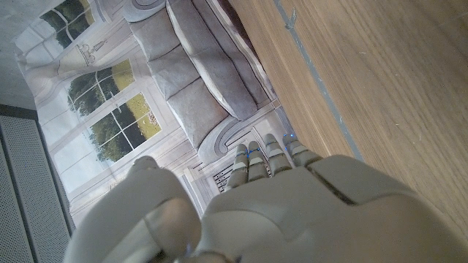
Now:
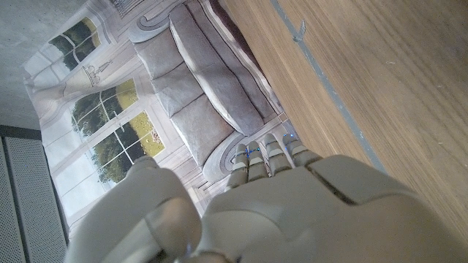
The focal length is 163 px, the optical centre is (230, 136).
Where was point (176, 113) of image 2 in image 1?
[172, 96]
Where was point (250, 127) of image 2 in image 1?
[244, 112]
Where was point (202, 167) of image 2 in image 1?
[197, 149]
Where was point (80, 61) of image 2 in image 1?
[73, 39]
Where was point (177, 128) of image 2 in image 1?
[173, 110]
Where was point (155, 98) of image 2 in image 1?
[151, 80]
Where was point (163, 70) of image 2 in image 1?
[159, 52]
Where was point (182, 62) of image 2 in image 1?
[178, 44]
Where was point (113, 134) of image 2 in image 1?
[110, 114]
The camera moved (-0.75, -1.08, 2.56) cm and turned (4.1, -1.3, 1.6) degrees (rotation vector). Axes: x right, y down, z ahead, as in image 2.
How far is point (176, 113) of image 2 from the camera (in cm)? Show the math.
In image 1: (172, 96)
Lens distortion: small
Corrected for the turn = (172, 96) rotated by (-4.1, 1.3, -1.6) degrees = (176, 110)
Parallax in y = 110 - 113 = -3 px, too small to triangulate
Estimated depth ≈ 59.6 cm
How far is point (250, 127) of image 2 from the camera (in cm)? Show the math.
In image 1: (244, 112)
Lens distortion: small
Corrected for the turn = (244, 112) rotated by (-4.1, 1.3, -1.6) degrees = (247, 123)
Parallax in y = 123 - 127 = -4 px, too small to triangulate
Estimated depth ≈ 56.9 cm
